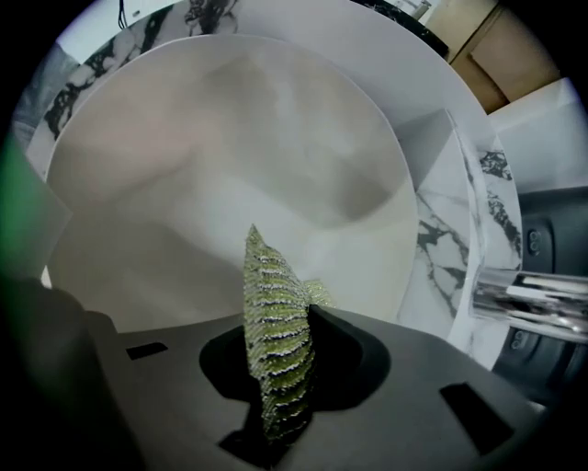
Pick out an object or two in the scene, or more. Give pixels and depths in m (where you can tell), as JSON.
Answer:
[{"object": "scrubber", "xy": [273, 314], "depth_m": 0.070}, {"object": "pan", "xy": [231, 185]}]

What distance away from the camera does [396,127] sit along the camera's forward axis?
5.48 inches

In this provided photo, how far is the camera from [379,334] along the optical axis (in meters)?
0.060

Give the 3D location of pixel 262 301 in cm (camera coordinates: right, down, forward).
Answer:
(-2.0, 3.5, 7.2)

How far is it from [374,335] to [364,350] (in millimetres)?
15

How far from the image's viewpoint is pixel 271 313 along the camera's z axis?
0.070 m

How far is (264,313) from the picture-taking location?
0.068 metres

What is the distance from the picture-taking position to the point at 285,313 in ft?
0.245

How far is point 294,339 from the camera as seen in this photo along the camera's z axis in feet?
0.227

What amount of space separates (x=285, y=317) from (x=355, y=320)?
0.044m

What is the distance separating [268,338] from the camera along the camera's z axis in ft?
0.203

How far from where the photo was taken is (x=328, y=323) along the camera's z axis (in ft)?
0.254

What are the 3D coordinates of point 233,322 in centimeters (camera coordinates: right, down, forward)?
(-4.0, 5.3, 7.4)
